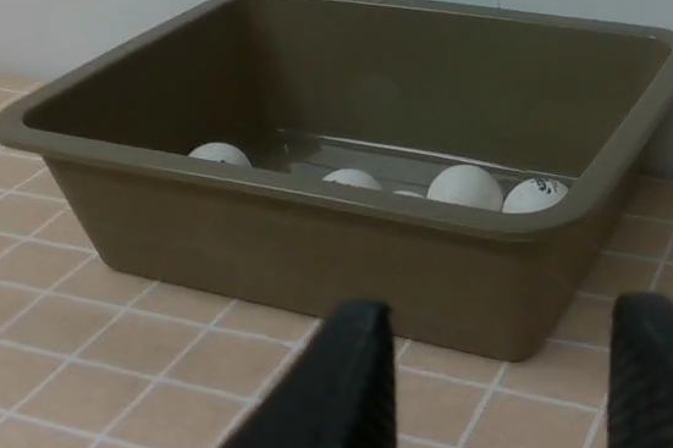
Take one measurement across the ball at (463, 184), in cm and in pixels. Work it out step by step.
Real span ≈ 3.5 cm
Edge pixels: (435, 179), (501, 191)
Span in the image = √((501 − 435)² + (191 − 179)²) = 67 px
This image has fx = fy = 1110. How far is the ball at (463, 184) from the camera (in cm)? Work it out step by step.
Depth = focal length × real span / span in the image = 1110 × 3.5 / 67 = 58.0 cm
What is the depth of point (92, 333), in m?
0.526
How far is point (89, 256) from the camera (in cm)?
58.7
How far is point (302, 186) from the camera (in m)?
0.457
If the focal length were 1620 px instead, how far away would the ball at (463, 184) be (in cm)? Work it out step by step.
Depth = focal length × real span / span in the image = 1620 × 3.5 / 67 = 84.6 cm
